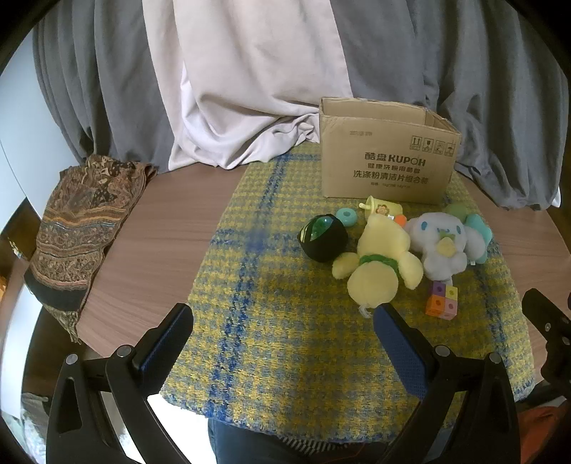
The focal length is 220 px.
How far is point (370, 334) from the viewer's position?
22.0 cm

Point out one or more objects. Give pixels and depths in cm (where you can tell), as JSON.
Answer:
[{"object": "small teal ring", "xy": [346, 217]}, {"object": "black-and-green ball", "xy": [323, 237], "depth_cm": 25.8}, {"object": "yellow toy cup", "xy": [382, 209]}, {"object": "patterned scarf", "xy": [79, 232]}]

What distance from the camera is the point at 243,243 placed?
0.337 metres

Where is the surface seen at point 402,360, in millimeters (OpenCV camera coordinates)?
(48, 48, 70)

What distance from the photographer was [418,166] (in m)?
0.291

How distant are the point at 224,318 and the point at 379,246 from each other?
20.8 cm

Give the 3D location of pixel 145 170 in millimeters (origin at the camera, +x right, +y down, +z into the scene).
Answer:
(-429, -226, 568)

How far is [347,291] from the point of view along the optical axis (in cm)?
26.1

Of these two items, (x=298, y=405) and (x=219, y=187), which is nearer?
(x=298, y=405)

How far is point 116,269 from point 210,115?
0.387 m

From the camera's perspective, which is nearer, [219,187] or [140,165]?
[219,187]

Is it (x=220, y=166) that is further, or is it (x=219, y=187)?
(x=220, y=166)

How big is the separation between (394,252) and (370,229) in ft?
0.132

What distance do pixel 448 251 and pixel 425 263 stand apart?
0.036 m

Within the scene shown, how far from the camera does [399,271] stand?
0.225 meters

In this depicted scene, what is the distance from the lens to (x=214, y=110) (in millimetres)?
411

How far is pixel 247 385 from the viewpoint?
0.200 meters

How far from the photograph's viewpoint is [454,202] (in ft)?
1.116
